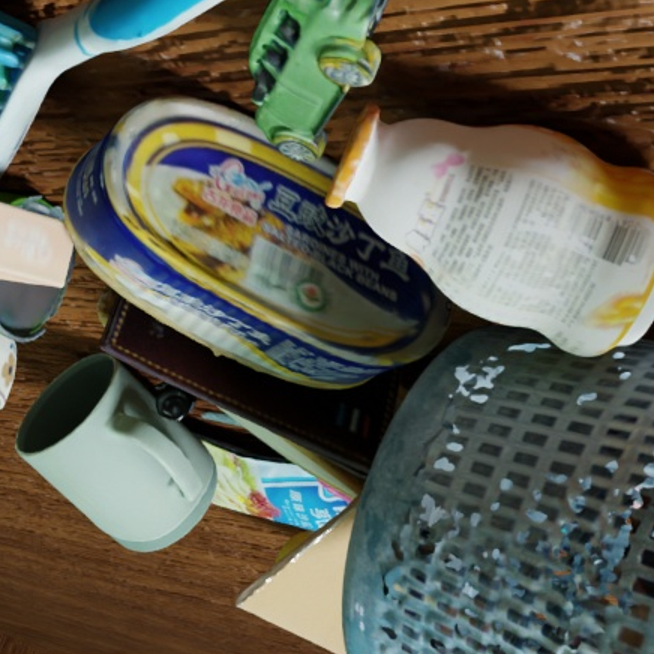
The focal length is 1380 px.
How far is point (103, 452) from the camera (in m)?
0.795
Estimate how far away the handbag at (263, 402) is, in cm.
68.7
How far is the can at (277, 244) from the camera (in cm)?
51.7
